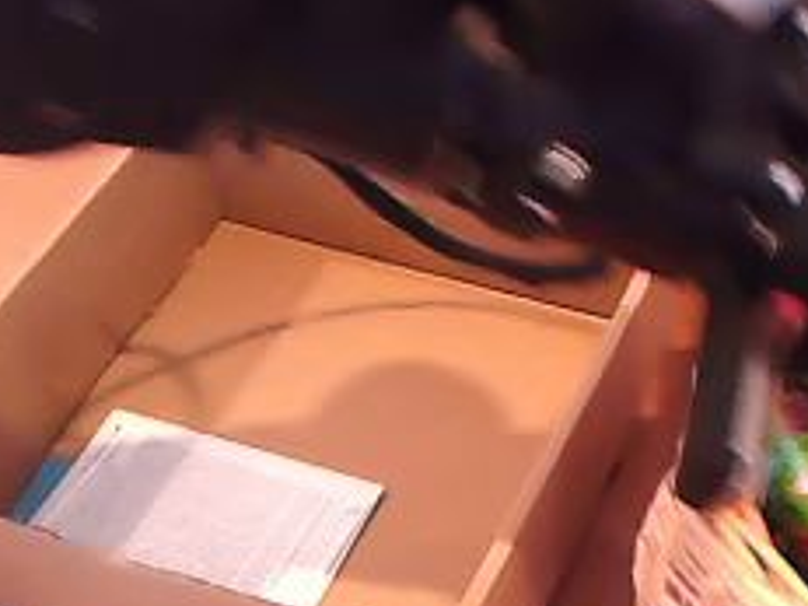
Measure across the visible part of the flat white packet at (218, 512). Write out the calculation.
Real span: about 10.7 cm
Edge pixels: (67, 469), (347, 549)
Span in pixels = sqrt((347 - 67)^2 + (549 - 469)^2) = 291 px
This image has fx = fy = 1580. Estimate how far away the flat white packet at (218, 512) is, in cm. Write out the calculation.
Distance = focal length * real span / span in pixels = 1580 * 10.7 / 291 = 58.1 cm
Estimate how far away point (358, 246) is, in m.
0.623
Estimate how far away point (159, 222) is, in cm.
60.0
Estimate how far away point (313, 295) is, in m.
0.612
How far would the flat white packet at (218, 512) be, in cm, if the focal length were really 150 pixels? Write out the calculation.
Distance = focal length * real span / span in pixels = 150 * 10.7 / 291 = 5.5 cm
